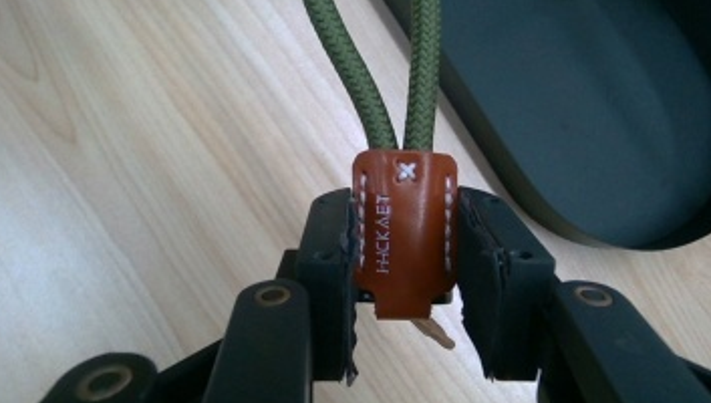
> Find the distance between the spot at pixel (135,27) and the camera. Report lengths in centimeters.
24.1 centimeters
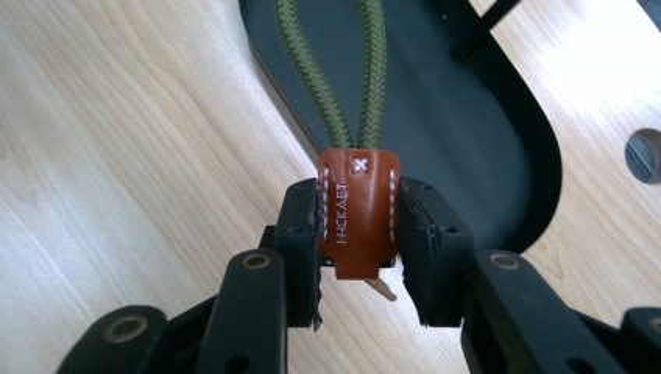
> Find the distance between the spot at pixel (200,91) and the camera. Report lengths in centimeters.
25.3 centimeters
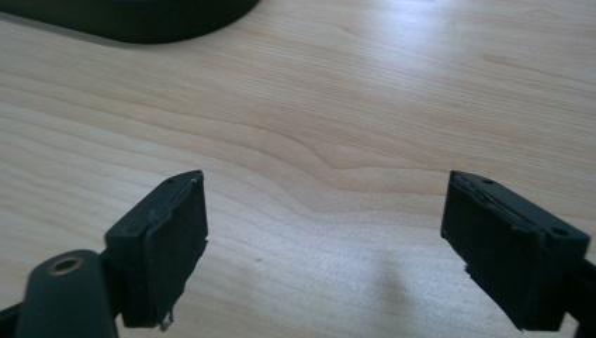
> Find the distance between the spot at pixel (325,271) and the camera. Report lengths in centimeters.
12.8 centimeters
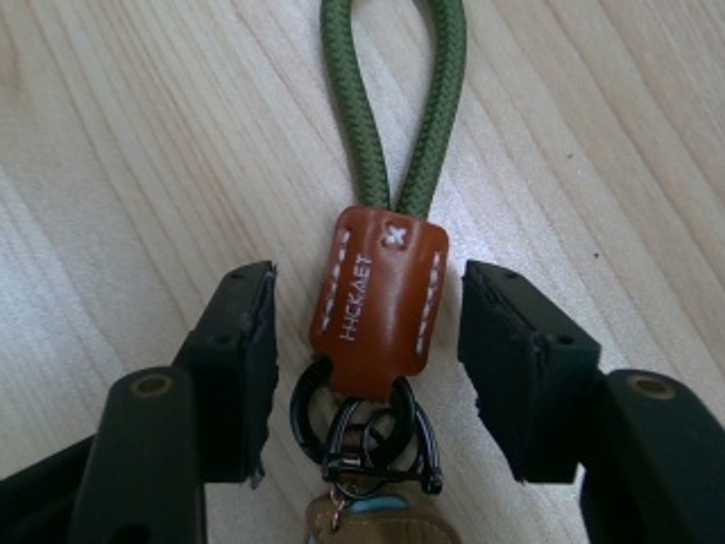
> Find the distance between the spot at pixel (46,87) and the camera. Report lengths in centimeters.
11.0 centimeters
